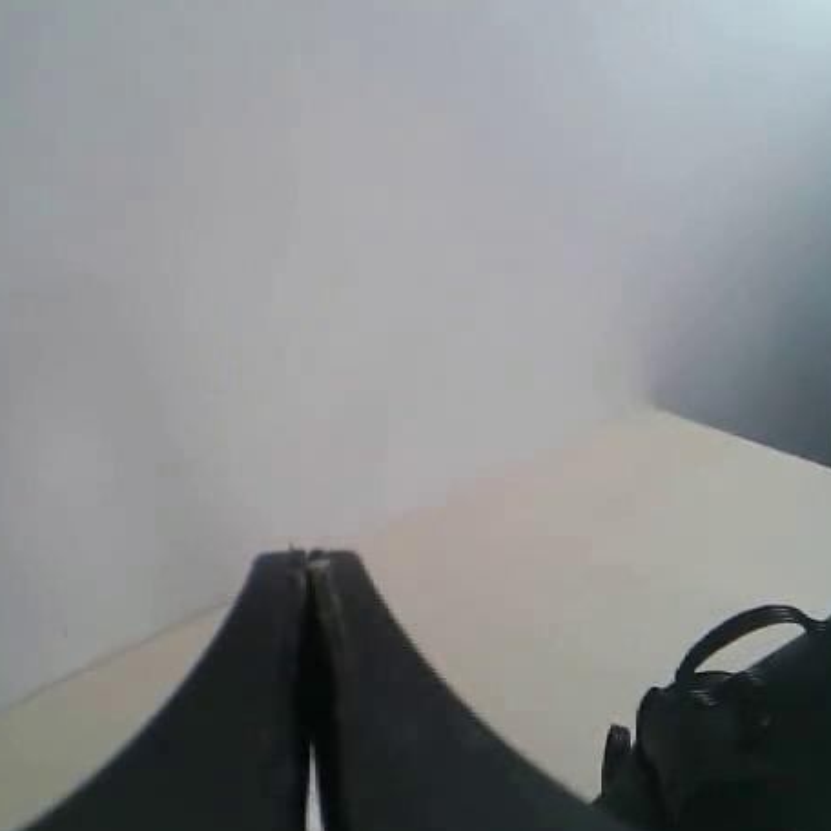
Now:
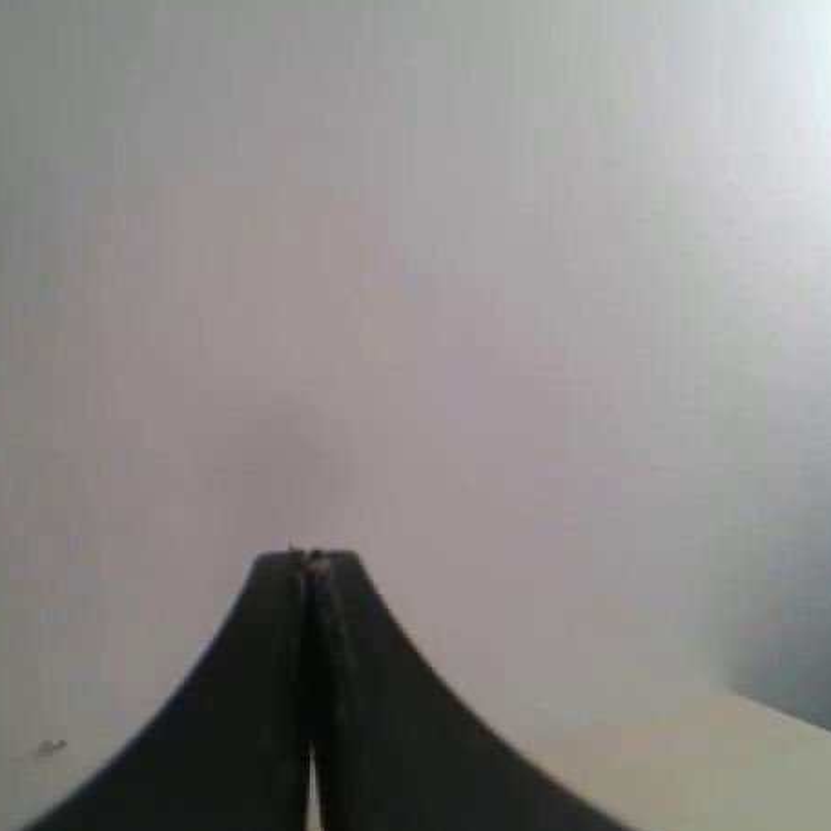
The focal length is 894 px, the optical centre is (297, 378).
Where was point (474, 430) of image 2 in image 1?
[382, 171]
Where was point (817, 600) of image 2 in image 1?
[735, 305]
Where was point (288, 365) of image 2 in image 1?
[144, 113]
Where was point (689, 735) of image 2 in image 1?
[607, 459]
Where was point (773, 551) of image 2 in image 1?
[697, 262]
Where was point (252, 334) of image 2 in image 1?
[88, 75]
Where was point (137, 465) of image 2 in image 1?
out of view
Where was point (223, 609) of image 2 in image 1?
[105, 416]
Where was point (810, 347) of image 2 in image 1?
[754, 26]
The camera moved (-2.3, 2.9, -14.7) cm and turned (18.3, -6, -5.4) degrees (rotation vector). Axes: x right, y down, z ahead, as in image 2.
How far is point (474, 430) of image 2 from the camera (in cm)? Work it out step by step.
Match in image 1: (382, 171)
Lens distortion: small
With the camera's turn undone = (382, 171) rotated by (-18.3, 6, 5.4) degrees = (481, 473)
Disparity in y = 473 - 430 = 43 px
Pixels from centre = 473 - 378 = 95 px
Depth = (focal length * move down - pixels from centre * move ahead) / disparity = (894 * 2.9 - 95 * (-14.7)) / 43 = (2592.6 - (-1396.5)) / 43 = 3989.1 / 43 = 92.8 cm
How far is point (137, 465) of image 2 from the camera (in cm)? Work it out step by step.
Match in image 1: out of view, so can't triangulate
Estimated depth ~ 76.0 cm
